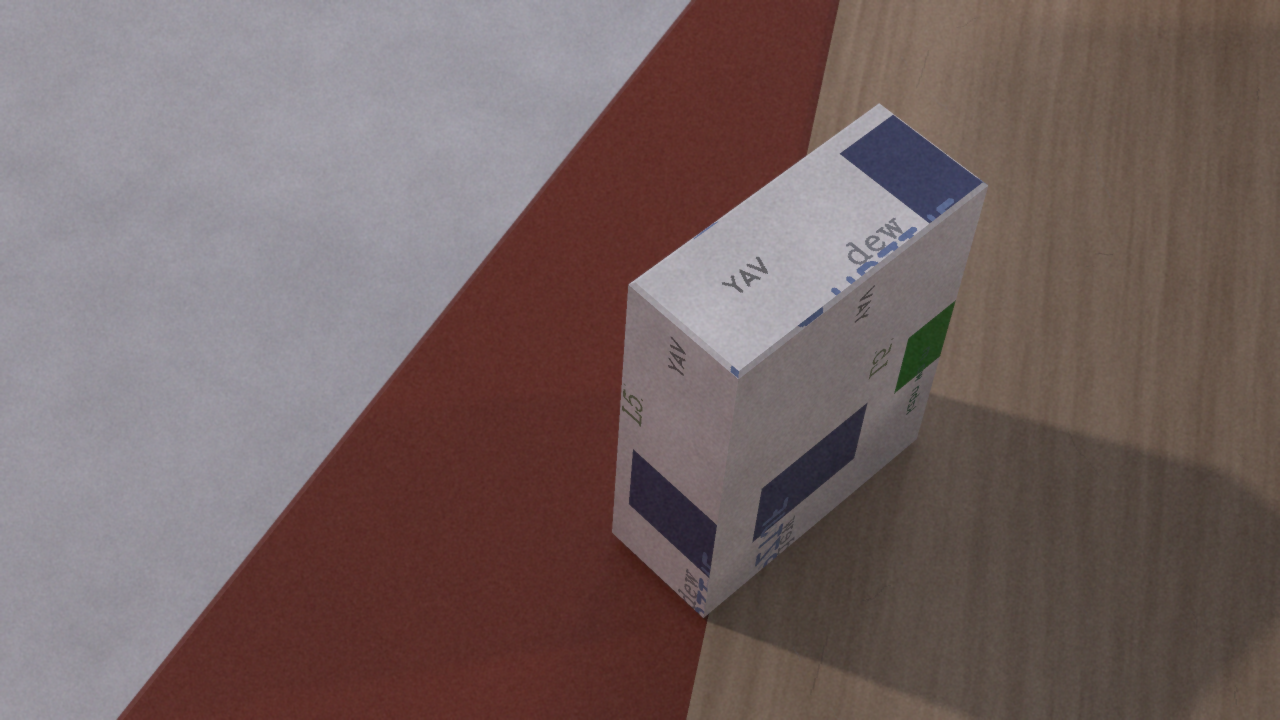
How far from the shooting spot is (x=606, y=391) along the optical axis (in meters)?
0.439

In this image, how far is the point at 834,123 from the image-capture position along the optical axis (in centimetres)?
48.6

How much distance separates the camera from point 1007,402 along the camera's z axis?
1.444ft

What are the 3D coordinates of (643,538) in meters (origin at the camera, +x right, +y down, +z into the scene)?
(0.001, 0.036, 0.405)

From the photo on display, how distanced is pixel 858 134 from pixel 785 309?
4.3 centimetres

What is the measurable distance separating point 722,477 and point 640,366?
0.081 feet

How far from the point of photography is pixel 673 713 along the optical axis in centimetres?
39.5

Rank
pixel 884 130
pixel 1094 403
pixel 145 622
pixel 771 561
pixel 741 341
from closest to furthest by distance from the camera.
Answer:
pixel 741 341
pixel 884 130
pixel 771 561
pixel 1094 403
pixel 145 622

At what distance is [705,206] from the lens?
471mm

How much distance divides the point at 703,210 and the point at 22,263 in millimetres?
984

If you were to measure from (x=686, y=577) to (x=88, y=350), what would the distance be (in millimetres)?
989

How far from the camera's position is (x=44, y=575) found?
121.8 cm

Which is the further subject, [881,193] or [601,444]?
[601,444]

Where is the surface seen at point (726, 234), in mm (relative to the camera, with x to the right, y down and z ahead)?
(15, -22, 355)

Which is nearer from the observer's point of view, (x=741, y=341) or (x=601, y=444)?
(x=741, y=341)

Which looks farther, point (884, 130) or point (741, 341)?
point (884, 130)

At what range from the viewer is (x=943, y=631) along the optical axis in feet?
1.334

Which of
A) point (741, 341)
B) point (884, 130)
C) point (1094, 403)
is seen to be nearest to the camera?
point (741, 341)

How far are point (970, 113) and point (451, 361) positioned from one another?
14.4 cm

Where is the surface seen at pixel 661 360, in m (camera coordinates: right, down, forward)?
(0.004, 0.000, 0.355)

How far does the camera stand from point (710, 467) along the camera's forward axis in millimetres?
364

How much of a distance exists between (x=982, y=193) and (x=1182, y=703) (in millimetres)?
113

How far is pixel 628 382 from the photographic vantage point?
1.214 ft
